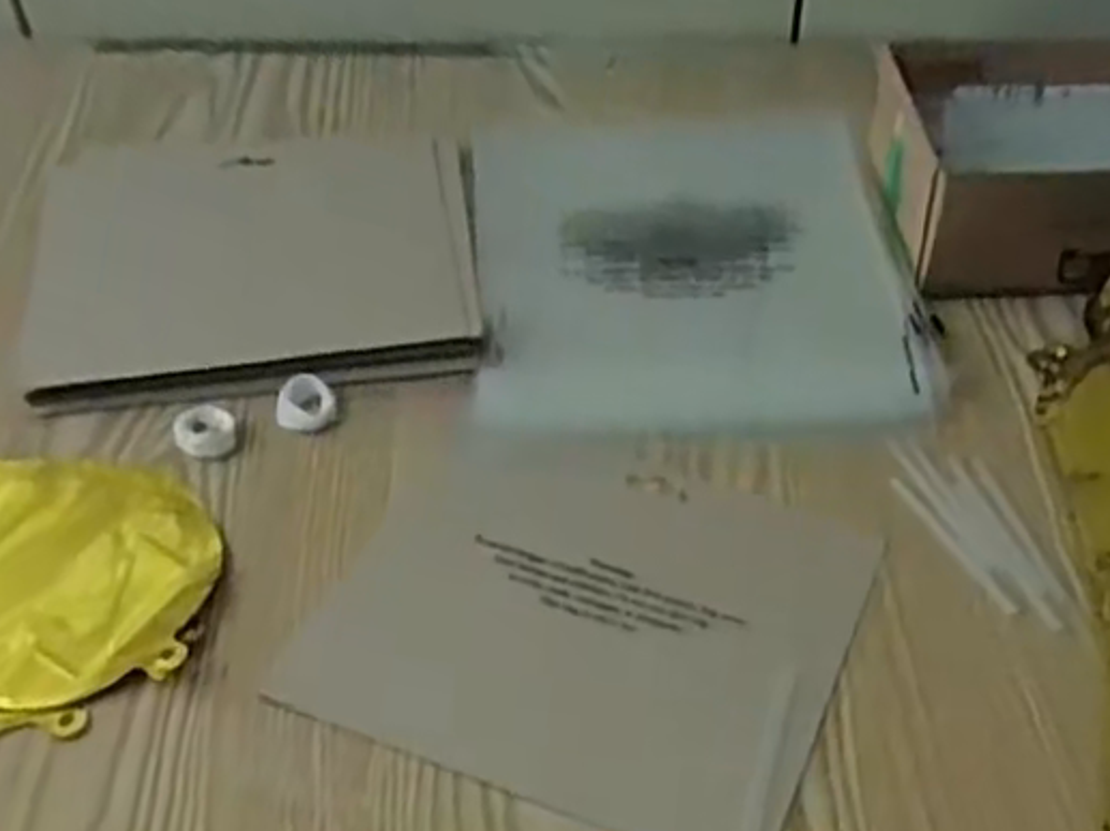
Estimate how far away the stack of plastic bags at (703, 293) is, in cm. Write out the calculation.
Opposite edges: (477, 278), (907, 278)
Actual size ≈ 21.3 cm
Size in pixels = 907 - 477 = 430 px
Focal length ≈ 1280 px
Distance from the camera = focal length * actual size / size in pixels = 1280 * 21.3 / 430 = 63.4 cm
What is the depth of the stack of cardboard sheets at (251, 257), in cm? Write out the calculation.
Opposite edges: (26, 293), (473, 248)
Actual size ≈ 21.8 cm
Size in pixels = sqrt((473 - 26)^2 + (293 - 248)^2) = 449 px
Distance from the camera = focal length * actual size / size in pixels = 1280 * 21.8 / 449 = 62.1 cm
